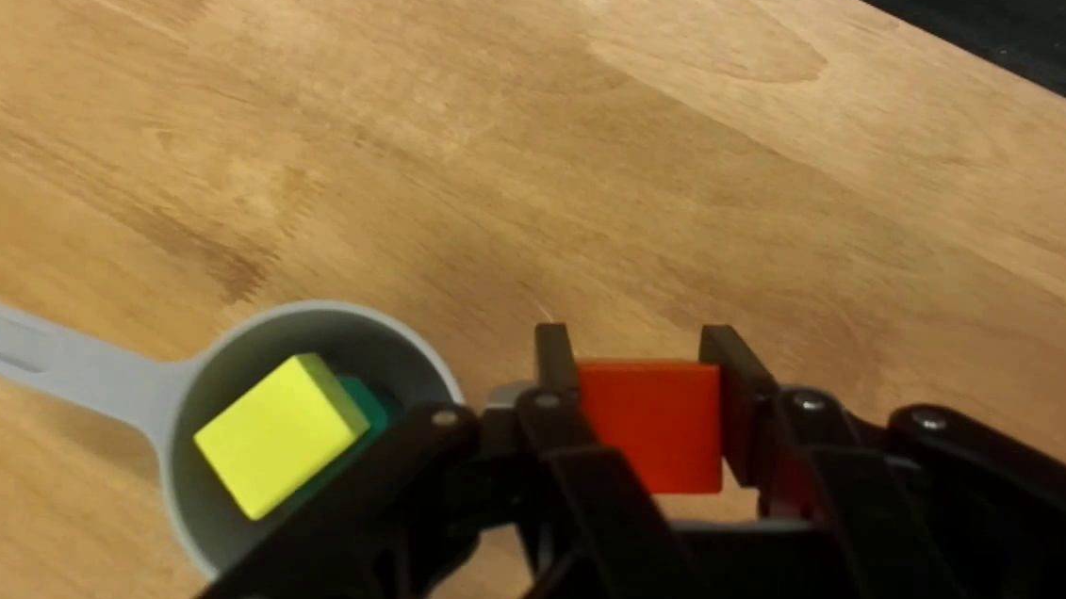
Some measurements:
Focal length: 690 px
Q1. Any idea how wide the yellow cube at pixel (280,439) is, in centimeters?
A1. ~3cm

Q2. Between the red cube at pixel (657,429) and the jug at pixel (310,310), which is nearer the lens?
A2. The red cube

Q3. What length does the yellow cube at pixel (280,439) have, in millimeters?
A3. ~41mm

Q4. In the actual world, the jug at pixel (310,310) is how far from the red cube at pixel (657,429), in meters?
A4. ~0.10m

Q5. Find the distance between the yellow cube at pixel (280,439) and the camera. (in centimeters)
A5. ~19cm

